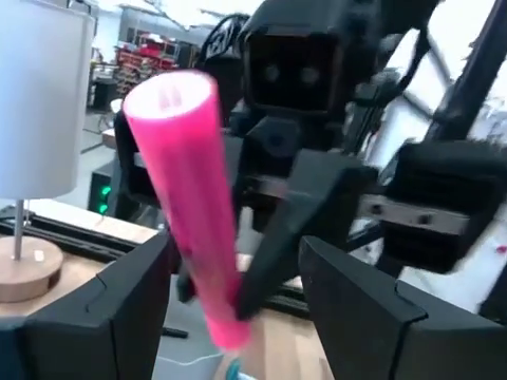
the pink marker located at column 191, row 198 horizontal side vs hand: left
